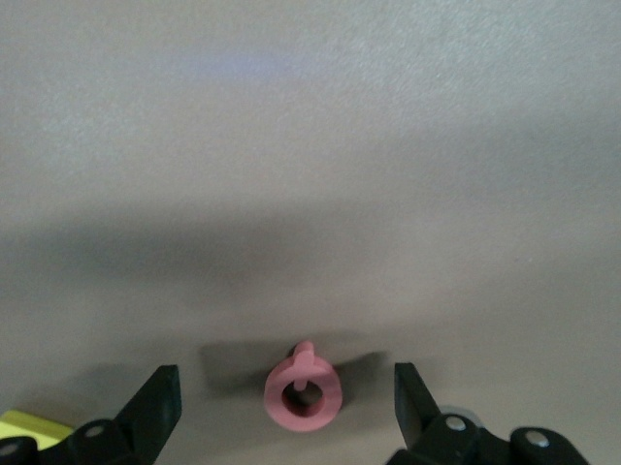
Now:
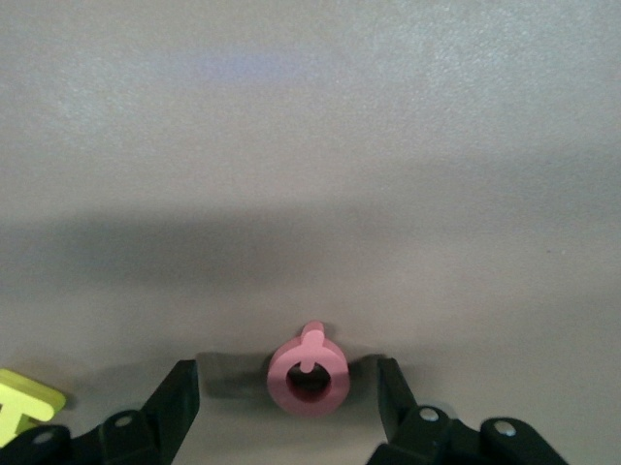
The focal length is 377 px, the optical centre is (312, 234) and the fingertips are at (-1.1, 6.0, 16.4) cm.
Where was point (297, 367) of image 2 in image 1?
[291, 386]
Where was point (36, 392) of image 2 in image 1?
[42, 428]
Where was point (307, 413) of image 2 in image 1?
[303, 427]
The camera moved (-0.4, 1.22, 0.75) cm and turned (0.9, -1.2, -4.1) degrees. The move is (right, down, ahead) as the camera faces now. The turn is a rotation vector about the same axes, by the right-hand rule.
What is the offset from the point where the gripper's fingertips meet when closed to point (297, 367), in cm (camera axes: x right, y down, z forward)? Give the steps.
Same point in image 1: (291, 386)
Lens distortion: small
Without the rotation = (291, 386) rotated by (-0.9, 1.2, 4.1) degrees = (288, 391)
Disparity in y = 391 - 367 = 24 px
Pixels from centre = 391 - 234 = 157 px
Depth = (focal length * move down - pixels from centre * move ahead) / disparity = (377 * 1.22 - 157 * 0.75) / 24 = (459.94 - 117.75) / 24 = 342.19 / 24 = 14.3 cm
Right of the camera = (x - centre x) * depth / focal length = (297 - 312) * 14.3 / 377 = -0.6 cm
Down from the camera = (y - centre y) * depth / focal length = (367 - 234) * 14.3 / 377 = 5.0 cm
From the fingertips = (right, down, depth) - fingertips = (-0.6, 5.0, 14.3) - (-1.1, 6.0, 16.4) = (0.5, -1.0, -2.1) cm
Between the fingers? maybe
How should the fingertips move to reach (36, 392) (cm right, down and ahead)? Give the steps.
Same point in image 1: (42, 428)
Lens distortion: small
Without the rotation = (42, 428) rotated by (-0.9, 1.2, 4.1) degrees = (39, 413)
Disparity in y = 413 - 392 = 21 px
Pixels from centre = 413 - 234 = 179 px
Depth = (focal length * move down - pixels from centre * move ahead) / disparity = (377 * 1.22 - 179 * 0.75) / 21 = (459.94 - 134.25) / 21 = 325.69 / 21 = 15.5 cm
Right of the camera ≈ -11.5 cm
Down from the camera ≈ 6.6 cm
From the fingertips = (right, down, depth) - fingertips = (-11.5, 6.6, 15.5) - (-1.1, 6.0, 16.4) = (-10.4, 0.6, -0.9) cm
Between the fingers? no
